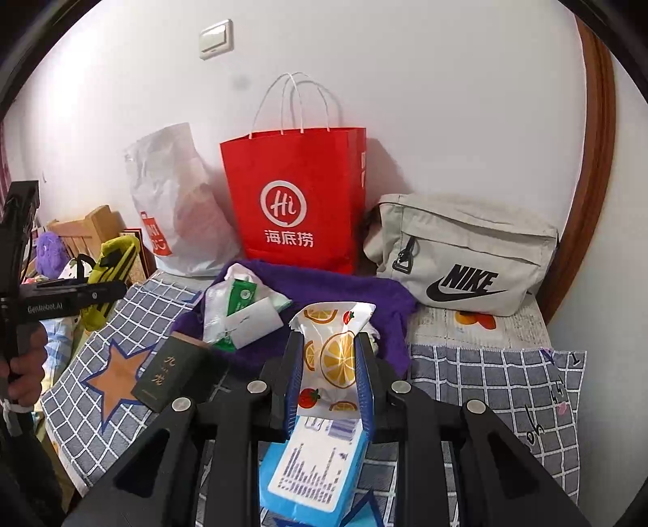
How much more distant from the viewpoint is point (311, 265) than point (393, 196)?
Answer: Around 9.0 centimetres, I think.
